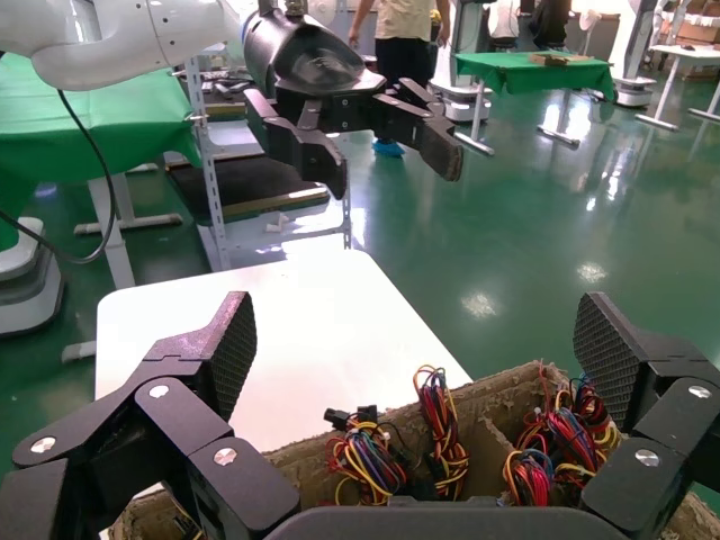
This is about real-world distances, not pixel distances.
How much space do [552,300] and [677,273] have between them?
0.702m

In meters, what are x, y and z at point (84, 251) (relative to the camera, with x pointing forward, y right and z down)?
(2.554, -1.400, -0.094)

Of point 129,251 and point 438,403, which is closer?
point 438,403

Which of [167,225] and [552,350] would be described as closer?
[552,350]

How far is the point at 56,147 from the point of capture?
136.1cm

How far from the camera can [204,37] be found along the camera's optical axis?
55.7cm

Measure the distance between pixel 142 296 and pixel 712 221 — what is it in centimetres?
297.7

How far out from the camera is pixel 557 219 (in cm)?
268.1

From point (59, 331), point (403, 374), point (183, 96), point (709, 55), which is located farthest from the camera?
point (709, 55)

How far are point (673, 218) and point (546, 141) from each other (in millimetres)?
1280

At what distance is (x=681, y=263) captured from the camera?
7.587ft

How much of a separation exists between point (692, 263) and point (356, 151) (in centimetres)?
225.8

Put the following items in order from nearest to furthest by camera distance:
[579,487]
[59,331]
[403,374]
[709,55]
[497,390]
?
[579,487]
[497,390]
[403,374]
[59,331]
[709,55]

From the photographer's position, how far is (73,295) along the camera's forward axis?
221.0 centimetres

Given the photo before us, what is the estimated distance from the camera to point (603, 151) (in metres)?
3.572

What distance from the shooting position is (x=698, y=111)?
14.400 ft

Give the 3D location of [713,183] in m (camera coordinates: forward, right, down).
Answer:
(3.110, 2.333, -0.568)

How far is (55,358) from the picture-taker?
1870mm

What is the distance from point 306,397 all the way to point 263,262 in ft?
3.530

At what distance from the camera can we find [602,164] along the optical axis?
335.0 centimetres

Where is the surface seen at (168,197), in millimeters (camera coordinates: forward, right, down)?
(3063, -1173, -444)

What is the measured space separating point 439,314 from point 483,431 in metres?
1.593

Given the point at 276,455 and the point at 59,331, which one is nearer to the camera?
the point at 276,455
